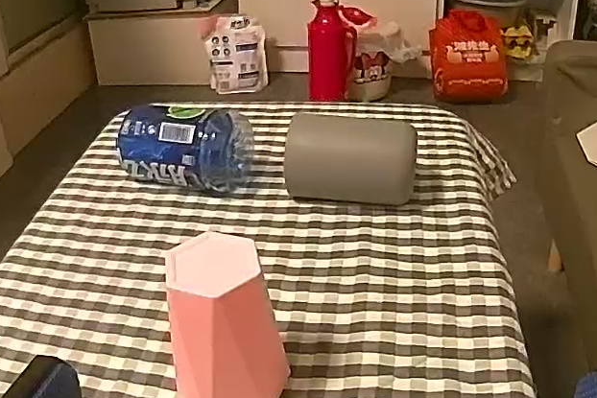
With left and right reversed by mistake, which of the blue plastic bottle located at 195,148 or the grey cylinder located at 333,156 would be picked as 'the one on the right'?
the blue plastic bottle
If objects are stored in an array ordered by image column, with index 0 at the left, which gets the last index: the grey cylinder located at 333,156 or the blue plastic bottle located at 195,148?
the grey cylinder
